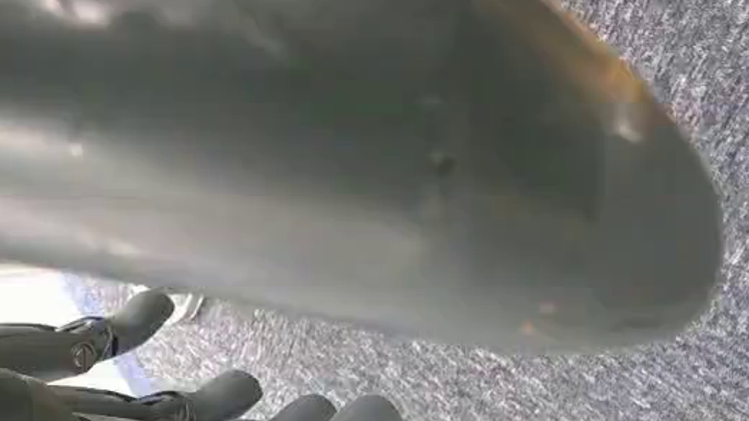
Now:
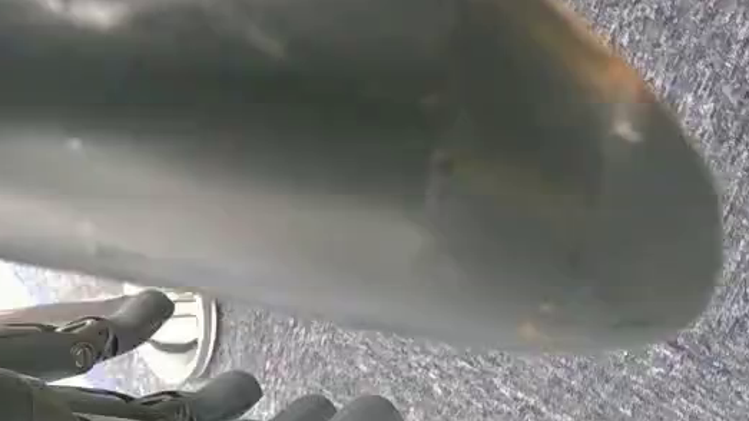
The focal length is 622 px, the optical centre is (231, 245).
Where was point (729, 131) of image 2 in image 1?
[717, 115]
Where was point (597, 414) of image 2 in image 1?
[563, 378]
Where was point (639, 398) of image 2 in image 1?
[603, 366]
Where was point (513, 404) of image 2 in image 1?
[486, 364]
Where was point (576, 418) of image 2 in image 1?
[543, 381]
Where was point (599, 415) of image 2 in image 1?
[564, 380]
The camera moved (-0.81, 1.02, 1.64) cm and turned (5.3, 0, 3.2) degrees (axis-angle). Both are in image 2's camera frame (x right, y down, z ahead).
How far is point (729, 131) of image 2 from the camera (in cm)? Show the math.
In image 1: (717, 115)
Lens distortion: small
Without the rotation = (717, 115) rotated by (-5.3, 0, -3.2) degrees = (703, 148)
Shift in x = 703 - 729 = -26 px
Pixels from centre = 703 - 231 = 472 px
Depth = (focal length * move right - pixels from centre * move ahead) / shift = (622 * (-0.81) - 472 * 1.64) / (-26) = (-503.82 - 774.08) / (-26) = -1277.9 / (-26) = 49.2 cm
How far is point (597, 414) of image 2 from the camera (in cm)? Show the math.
In image 1: (563, 378)
Lens distortion: small
Without the rotation = (563, 378) rotated by (-5.3, 0, -3.2) degrees = (579, 420)
Shift in x = 579 - 597 = -18 px
Pixels from centre = 579 - 231 = 348 px
Depth = (focal length * move right - pixels from centre * move ahead) / shift = (622 * (-0.81) - 348 * 1.64) / (-18) = (-503.82 - 570.72) / (-18) = -1074.54 / (-18) = 59.7 cm
